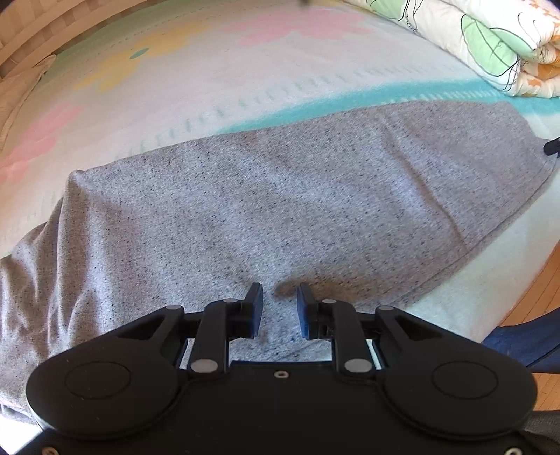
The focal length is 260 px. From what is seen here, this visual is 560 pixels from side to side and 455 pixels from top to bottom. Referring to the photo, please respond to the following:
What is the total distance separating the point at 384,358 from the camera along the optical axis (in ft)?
0.254

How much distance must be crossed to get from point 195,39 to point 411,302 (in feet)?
2.024

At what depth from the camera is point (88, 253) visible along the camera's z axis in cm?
18.2

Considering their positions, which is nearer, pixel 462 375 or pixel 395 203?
pixel 462 375

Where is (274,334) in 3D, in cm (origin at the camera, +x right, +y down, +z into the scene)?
(-0.7, 6.1, 14.9)

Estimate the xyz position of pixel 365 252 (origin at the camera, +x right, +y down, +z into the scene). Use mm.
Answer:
(55, 14, 174)

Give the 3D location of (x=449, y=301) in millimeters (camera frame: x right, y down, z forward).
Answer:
(122, 51, 164)

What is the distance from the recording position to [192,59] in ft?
1.254

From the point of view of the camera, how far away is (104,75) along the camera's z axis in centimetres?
41.0

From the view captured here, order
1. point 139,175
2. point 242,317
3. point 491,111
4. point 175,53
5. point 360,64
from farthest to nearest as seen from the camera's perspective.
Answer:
point 175,53
point 360,64
point 491,111
point 139,175
point 242,317

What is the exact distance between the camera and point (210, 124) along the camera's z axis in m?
0.281

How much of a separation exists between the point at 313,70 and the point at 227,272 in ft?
1.056

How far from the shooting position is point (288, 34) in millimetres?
416

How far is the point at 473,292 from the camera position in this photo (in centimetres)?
16.6

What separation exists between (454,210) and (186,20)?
0.817 m

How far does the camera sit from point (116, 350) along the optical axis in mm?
59

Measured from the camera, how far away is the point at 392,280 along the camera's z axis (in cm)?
16.6

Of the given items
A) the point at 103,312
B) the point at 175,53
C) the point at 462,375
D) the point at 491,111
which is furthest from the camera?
the point at 175,53

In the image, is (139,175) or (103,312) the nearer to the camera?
(103,312)

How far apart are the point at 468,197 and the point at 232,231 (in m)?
0.205

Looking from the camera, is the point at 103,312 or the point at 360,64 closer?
the point at 103,312

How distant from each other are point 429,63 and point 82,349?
553 millimetres

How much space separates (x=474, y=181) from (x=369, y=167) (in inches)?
4.37
